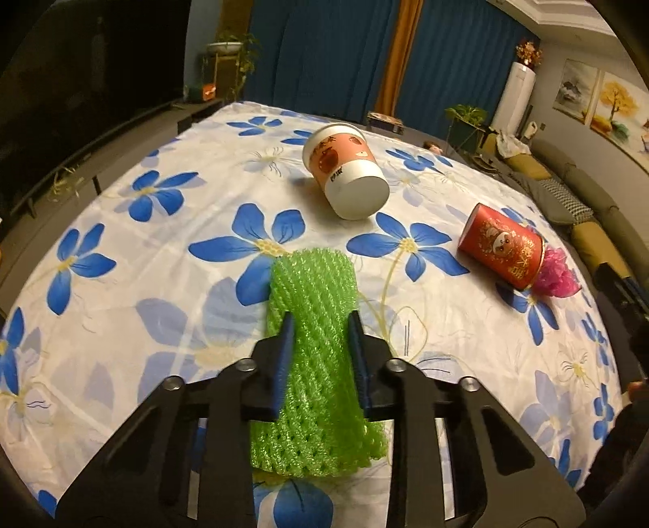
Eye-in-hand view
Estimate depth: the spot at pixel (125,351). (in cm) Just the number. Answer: 10
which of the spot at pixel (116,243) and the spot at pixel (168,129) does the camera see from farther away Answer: spot at pixel (168,129)
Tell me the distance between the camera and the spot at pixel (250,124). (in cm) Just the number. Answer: 38
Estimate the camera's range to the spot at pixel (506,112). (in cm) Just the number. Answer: 200
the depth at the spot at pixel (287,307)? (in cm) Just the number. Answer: 13
